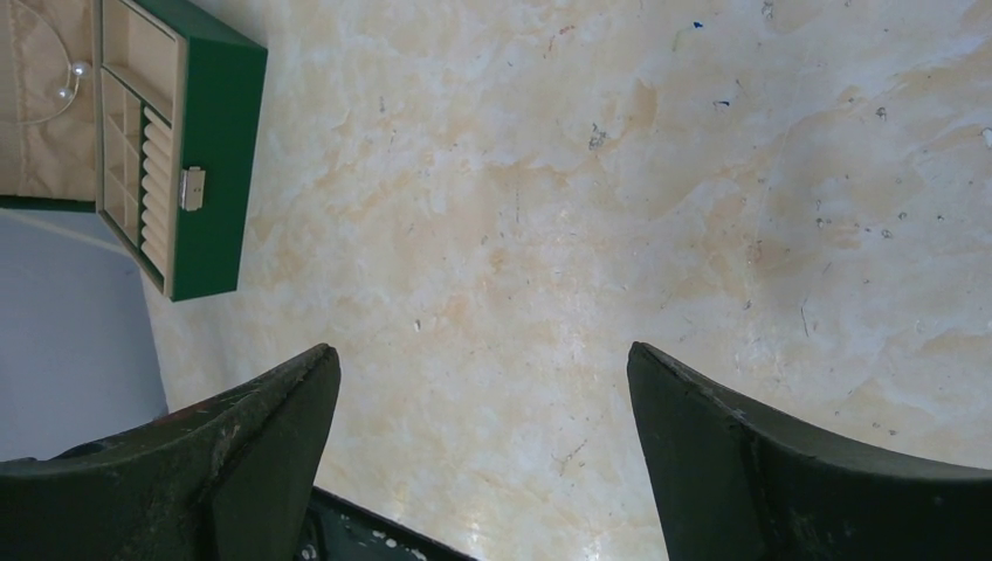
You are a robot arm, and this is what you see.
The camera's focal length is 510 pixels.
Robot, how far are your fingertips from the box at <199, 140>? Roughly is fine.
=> 35 centimetres
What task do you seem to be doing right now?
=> I seem to be working with an open jewelry box, perhaps to close it or to put something in or take something out, though my gripper isn't holding anything in view.
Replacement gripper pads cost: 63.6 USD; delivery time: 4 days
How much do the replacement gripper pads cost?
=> The replacement gripper pads cost 63.6 USD.
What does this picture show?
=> It shows an open green jewelry box with a beige interior on a scuffed, cream-coloured surface, with my two dark gripper fingers at the bottom.
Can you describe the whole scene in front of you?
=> I'm looking down at a worn, cream and tan surface with scuffs and small dark marks. An open green jewelry box with a beige lining, padded ring rolls and a metal clasp sits at the upper left, next to a plain grey-blue area. Two dark gripper fingers reach in from the bottom, with nothing visible between them but the bare surface.
